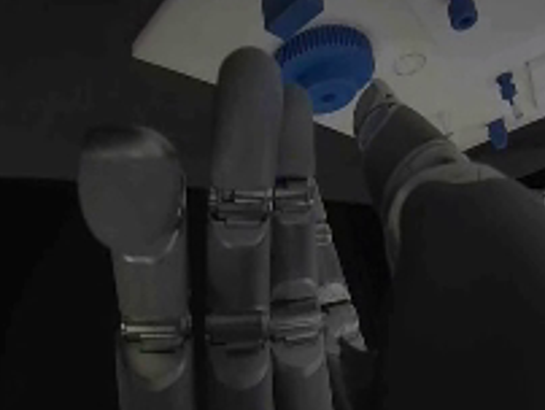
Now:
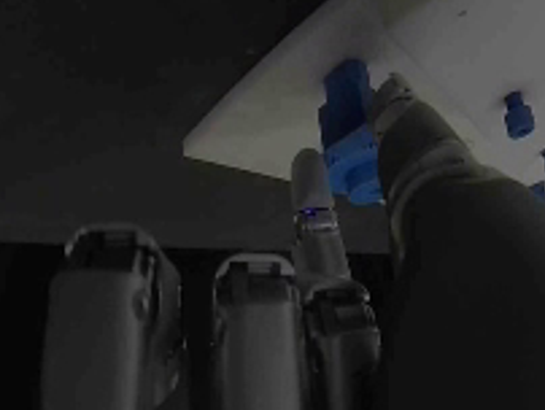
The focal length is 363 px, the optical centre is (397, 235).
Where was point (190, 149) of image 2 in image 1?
[139, 51]
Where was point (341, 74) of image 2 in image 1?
out of view
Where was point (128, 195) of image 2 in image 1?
[80, 110]
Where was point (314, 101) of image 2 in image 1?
out of view
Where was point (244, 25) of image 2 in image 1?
out of view
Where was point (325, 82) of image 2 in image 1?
out of view
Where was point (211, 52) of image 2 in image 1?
out of view
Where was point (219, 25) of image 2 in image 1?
out of view
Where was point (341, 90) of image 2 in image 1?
out of view
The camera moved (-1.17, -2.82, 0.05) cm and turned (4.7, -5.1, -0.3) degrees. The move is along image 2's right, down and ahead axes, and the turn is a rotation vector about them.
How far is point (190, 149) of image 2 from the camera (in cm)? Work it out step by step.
Match in image 1: (139, 51)
Lens distortion: too large to triangulate
Depth by eye ≈ 15.7 cm
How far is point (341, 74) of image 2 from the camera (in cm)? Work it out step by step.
Match in image 1: out of view, so can't triangulate
Depth by eye ≈ 13.3 cm
